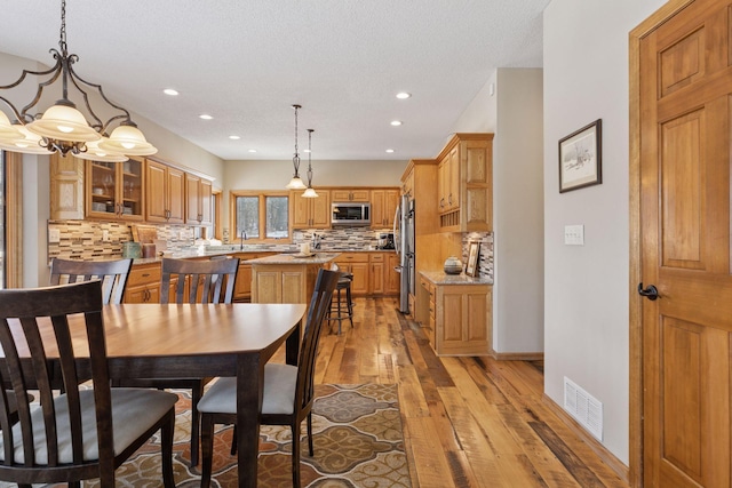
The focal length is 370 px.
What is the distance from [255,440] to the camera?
51.8 inches

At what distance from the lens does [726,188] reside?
1245 mm

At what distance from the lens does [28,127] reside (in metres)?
1.67

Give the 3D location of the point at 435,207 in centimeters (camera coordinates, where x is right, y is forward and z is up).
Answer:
(90, 477, 48)

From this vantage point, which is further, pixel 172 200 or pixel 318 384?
pixel 172 200

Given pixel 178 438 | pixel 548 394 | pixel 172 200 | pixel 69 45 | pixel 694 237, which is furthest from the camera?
pixel 172 200

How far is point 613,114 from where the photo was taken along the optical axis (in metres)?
1.81

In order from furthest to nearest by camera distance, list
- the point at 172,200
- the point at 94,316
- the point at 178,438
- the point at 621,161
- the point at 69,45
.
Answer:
the point at 172,200 → the point at 69,45 → the point at 178,438 → the point at 621,161 → the point at 94,316

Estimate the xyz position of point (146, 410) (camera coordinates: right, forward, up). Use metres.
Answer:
(-0.83, 1.39, -0.63)

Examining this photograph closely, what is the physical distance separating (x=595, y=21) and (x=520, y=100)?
149cm

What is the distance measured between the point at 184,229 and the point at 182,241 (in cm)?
22

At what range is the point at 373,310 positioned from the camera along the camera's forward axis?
19.1 feet

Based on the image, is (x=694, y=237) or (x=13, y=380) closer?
(x=13, y=380)

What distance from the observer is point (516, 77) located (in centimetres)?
342

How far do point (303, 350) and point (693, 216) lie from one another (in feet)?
5.21

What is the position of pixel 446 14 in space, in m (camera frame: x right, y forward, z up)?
(0.57, 2.60, 1.63)

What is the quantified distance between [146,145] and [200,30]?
4.05 ft

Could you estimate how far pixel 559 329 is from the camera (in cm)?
235

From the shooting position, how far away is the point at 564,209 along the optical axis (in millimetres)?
2279

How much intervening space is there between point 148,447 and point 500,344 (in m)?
2.82

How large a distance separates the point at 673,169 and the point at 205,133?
5.67 m

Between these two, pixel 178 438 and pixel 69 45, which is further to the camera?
pixel 69 45

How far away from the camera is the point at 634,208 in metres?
1.66
